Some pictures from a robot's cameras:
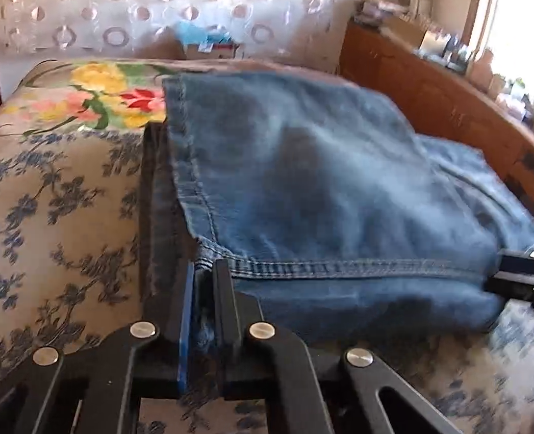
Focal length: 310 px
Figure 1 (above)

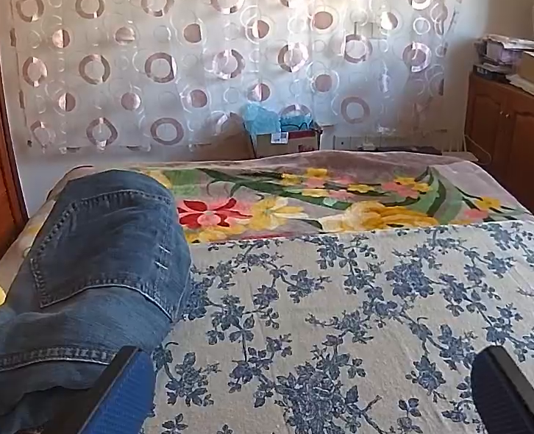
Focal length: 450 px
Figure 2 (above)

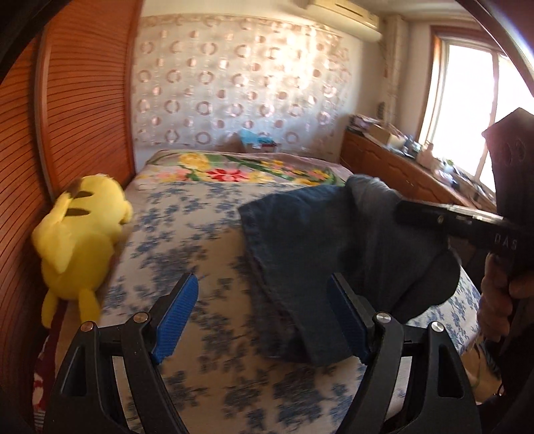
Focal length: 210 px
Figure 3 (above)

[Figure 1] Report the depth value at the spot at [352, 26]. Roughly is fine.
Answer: 6 ft from the camera.
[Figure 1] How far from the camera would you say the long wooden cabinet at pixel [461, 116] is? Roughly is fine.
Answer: 4 ft.
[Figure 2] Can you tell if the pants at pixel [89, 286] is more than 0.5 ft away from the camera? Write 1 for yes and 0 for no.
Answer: 1
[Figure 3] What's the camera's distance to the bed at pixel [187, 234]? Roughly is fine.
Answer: Depth: 1 ft.
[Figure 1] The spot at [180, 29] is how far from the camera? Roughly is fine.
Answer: I'd say 5 ft.
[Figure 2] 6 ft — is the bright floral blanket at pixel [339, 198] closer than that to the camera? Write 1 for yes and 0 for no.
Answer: 1
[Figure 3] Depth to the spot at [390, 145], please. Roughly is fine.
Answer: It's about 5 ft away.
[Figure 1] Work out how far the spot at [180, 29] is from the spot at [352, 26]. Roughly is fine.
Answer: Somewhere around 4 ft.
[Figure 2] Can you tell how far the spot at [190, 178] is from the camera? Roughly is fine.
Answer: Estimated at 5 ft.
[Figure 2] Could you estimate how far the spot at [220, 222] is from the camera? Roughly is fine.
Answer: Somewhere near 4 ft.
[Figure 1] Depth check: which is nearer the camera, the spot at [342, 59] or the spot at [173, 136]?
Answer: The spot at [173, 136], by the look of it.
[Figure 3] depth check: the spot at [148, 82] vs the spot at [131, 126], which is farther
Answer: The spot at [148, 82] is further.
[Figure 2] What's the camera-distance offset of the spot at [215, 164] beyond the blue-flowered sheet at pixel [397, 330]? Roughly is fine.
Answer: By about 4 ft.
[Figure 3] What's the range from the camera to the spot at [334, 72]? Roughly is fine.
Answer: Roughly 5 ft.
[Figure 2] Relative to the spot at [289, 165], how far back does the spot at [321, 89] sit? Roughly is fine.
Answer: The spot at [321, 89] sits 2 ft further back.
